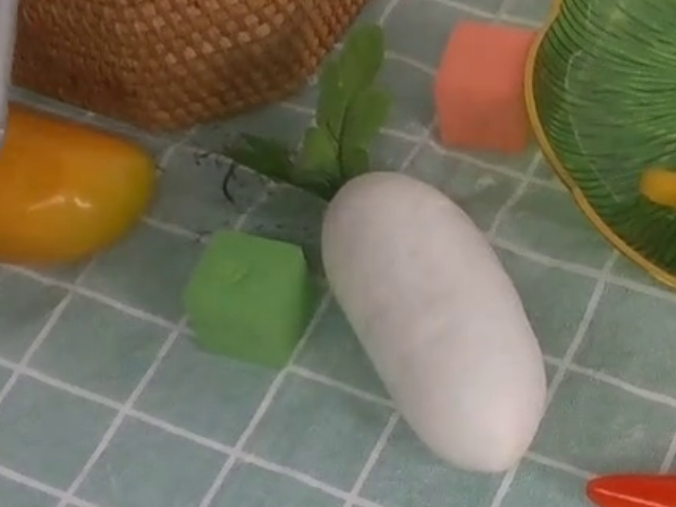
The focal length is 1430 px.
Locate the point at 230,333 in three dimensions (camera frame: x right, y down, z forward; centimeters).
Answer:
(-4.0, 2.9, 52.7)

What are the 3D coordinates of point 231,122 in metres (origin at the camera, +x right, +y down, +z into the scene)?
(-0.045, -0.055, 0.618)

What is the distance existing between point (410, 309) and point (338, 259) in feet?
0.133

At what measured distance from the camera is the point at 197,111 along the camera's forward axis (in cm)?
60.8

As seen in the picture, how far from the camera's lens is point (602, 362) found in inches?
20.56

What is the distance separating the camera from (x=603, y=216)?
0.549 m

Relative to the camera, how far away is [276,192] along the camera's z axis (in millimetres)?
590

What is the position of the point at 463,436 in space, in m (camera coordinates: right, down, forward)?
(0.041, 0.060, 0.470)

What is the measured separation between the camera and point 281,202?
0.586m

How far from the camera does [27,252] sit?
560 mm

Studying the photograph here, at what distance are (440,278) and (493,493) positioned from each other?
0.078 m

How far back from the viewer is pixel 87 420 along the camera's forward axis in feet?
1.760

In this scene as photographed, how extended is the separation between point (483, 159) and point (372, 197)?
9.5 centimetres

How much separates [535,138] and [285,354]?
140 millimetres

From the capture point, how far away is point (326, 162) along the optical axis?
0.546 metres

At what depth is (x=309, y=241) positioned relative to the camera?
1.865 ft
